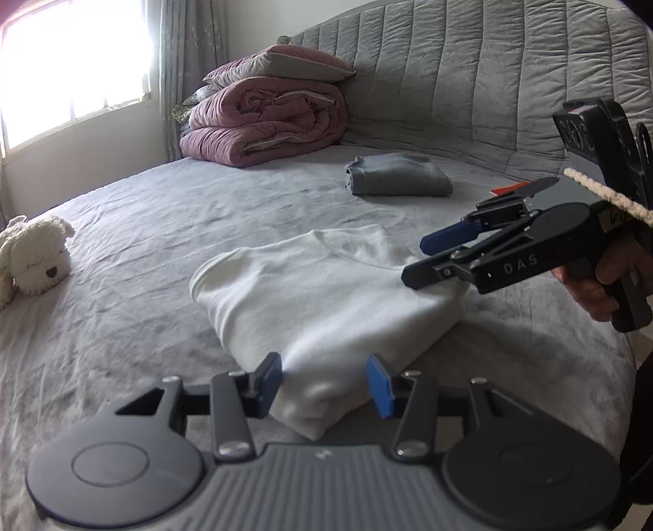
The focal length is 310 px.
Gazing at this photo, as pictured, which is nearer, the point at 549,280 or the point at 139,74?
the point at 549,280

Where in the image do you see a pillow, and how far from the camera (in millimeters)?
[282, 68], 845 millimeters

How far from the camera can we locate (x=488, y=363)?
8.10 inches

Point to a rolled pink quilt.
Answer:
[265, 122]

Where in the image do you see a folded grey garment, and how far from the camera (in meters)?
[398,175], 0.532 meters

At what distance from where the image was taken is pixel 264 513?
43 mm

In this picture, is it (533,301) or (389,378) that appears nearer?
(389,378)

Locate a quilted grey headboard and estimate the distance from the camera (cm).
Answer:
(482, 82), 63.8 cm

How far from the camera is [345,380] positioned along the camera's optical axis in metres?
0.16

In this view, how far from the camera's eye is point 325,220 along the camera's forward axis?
0.46m

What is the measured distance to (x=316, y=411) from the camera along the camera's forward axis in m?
0.16

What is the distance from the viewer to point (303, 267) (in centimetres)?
26.1

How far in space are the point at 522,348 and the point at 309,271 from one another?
19.4 cm

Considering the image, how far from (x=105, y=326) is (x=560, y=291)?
1.659 ft

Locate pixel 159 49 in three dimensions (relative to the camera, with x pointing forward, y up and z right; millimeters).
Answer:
(1526, 1812, -1237)

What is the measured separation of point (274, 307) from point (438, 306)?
0.380 ft

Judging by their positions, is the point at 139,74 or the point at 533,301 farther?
the point at 139,74

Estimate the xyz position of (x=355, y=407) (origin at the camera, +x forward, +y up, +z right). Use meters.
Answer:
(0.181, -0.074, 0.020)

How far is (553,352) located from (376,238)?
7.79 inches

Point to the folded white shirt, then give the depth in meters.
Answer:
(322, 294), 0.227 meters

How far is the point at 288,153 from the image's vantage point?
3.231 feet

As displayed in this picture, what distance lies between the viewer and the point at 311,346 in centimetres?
17.7
